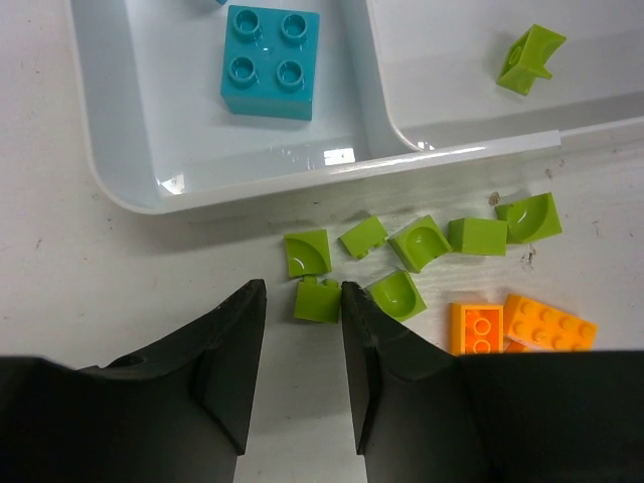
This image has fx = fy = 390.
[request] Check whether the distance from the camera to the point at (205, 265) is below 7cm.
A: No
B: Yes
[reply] A
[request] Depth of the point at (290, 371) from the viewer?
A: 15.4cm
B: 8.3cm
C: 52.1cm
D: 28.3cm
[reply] A
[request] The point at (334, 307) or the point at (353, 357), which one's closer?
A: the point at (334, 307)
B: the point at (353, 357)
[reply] B
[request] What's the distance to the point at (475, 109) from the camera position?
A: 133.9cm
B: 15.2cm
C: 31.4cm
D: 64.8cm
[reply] B
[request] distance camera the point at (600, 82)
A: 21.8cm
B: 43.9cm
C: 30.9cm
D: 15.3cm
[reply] D
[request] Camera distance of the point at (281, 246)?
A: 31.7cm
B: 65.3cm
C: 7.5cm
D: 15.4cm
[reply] D
